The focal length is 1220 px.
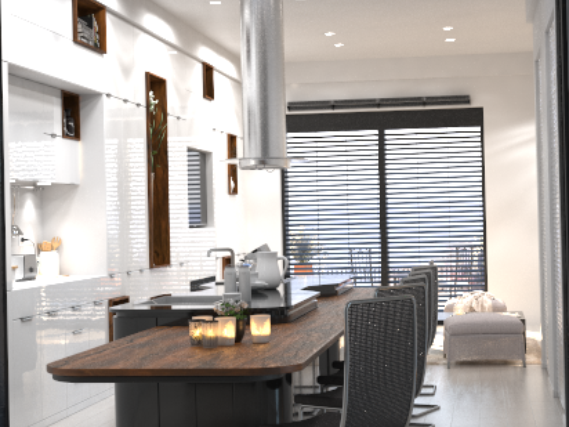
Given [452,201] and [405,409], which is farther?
[452,201]

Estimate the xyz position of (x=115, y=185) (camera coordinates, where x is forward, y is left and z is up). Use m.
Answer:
(9.94, 1.37, 0.22)

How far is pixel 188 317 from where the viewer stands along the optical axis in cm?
668

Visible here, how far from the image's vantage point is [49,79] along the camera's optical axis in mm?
8681

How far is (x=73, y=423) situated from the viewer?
8375mm

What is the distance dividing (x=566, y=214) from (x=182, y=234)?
962 centimetres

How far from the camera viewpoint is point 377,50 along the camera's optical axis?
14541 millimetres

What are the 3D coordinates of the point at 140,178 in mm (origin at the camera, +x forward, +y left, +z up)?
(10672, 1257, 301)

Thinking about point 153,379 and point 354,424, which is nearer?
point 153,379

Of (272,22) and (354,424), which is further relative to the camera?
(272,22)

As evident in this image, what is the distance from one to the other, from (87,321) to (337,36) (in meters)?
5.41

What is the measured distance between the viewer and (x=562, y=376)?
8.42m

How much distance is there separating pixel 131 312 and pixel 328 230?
8.99 meters

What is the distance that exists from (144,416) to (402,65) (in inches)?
365

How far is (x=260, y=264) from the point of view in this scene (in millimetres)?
8366

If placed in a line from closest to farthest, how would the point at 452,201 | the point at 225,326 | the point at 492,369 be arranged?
the point at 225,326, the point at 492,369, the point at 452,201

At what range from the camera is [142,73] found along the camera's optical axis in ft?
35.6

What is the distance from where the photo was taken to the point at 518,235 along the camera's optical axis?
15.0 meters

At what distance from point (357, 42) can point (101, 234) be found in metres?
5.15

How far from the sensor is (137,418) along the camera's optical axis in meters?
6.71

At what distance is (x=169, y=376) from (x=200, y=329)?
0.77 m

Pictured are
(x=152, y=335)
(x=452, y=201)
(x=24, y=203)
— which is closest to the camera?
(x=152, y=335)

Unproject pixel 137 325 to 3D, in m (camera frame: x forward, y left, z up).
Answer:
(6.72, 0.81, -0.61)
